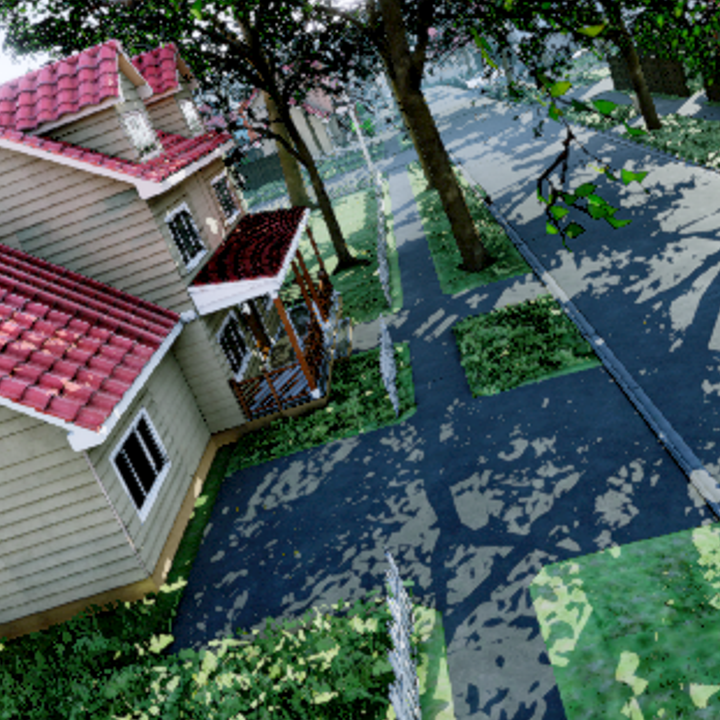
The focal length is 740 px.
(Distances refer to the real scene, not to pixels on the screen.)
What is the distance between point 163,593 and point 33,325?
5.36 meters

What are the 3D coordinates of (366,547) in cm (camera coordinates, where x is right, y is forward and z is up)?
(11, 1262, -296)

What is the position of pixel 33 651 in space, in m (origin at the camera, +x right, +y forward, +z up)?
(-5.40, 13.07, -4.71)

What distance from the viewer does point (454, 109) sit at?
68082 millimetres

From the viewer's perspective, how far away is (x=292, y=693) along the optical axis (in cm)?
1013

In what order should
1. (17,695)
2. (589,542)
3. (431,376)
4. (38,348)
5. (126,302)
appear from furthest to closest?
1. (431,376)
2. (126,302)
3. (38,348)
4. (17,695)
5. (589,542)

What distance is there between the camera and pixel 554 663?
30.8ft

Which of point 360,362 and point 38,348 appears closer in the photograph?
point 38,348

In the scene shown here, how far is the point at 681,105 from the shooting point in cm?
3432

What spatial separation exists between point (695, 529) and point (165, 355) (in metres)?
11.1

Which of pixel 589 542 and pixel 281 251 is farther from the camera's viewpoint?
pixel 281 251

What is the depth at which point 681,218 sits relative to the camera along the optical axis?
21.2 meters

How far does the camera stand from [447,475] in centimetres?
1370

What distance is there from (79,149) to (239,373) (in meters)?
6.45

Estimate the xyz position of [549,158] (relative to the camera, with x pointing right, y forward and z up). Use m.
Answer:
(9.12, 34.57, 9.81)

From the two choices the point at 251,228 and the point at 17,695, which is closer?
the point at 17,695

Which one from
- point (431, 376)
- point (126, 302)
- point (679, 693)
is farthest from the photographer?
point (431, 376)

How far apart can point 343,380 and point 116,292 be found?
19.6 ft

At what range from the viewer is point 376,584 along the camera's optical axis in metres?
11.7

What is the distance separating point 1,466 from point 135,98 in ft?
29.6

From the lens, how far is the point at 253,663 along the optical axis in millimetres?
10886

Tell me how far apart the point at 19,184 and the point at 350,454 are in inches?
361

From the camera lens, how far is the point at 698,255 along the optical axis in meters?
18.5
